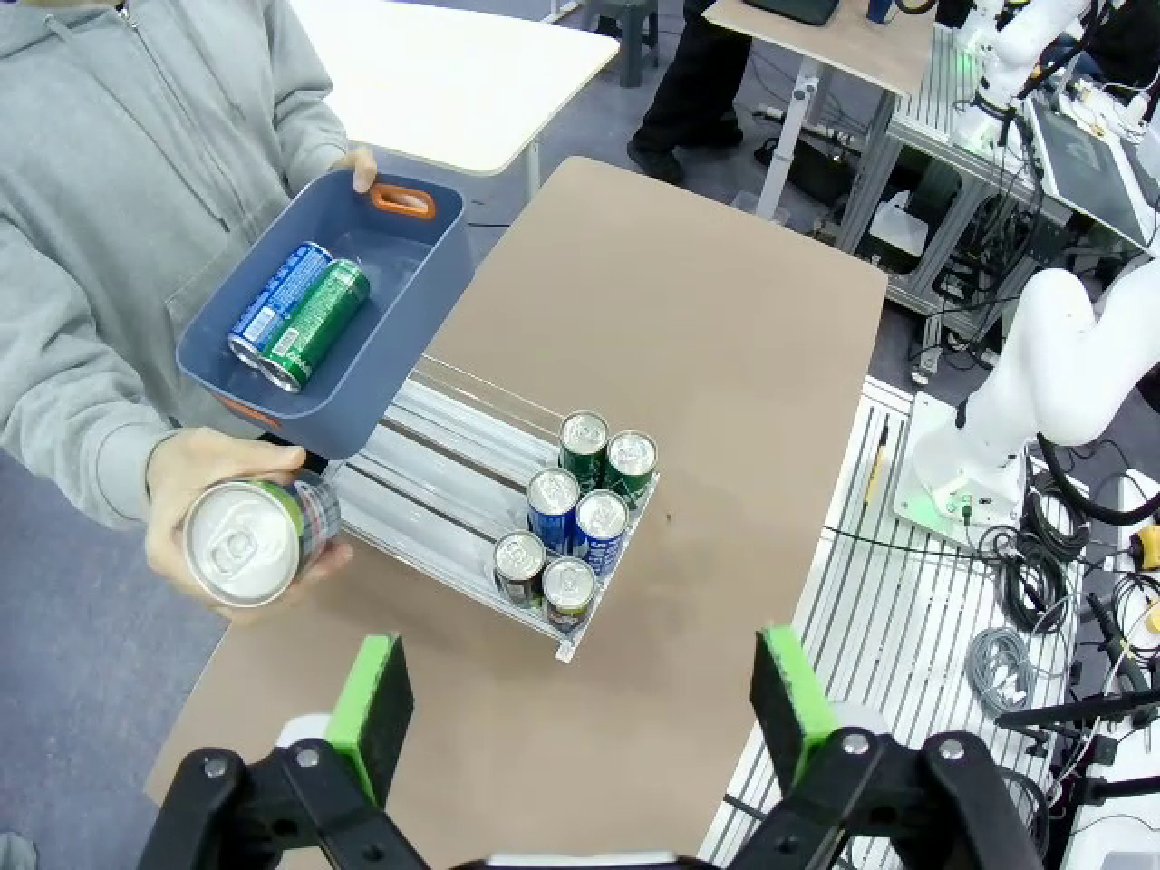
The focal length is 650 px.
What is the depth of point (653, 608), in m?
0.730
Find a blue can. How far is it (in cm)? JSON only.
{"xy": [303, 267], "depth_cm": 59.2}
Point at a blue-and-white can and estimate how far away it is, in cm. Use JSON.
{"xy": [602, 512], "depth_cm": 63.1}
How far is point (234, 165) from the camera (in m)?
0.586
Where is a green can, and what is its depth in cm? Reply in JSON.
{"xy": [292, 357], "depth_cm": 55.0}
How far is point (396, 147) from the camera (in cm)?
110.7
